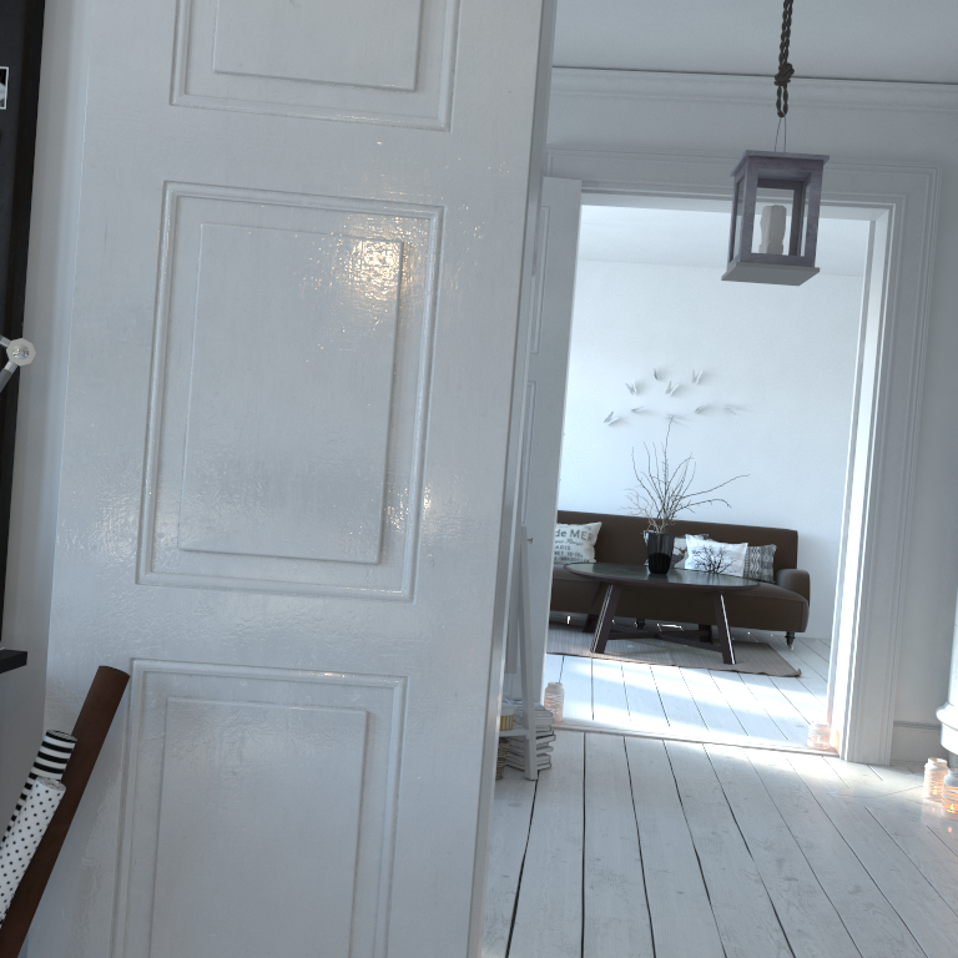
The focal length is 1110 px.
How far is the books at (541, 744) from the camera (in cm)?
417.2
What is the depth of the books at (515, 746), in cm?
416.7
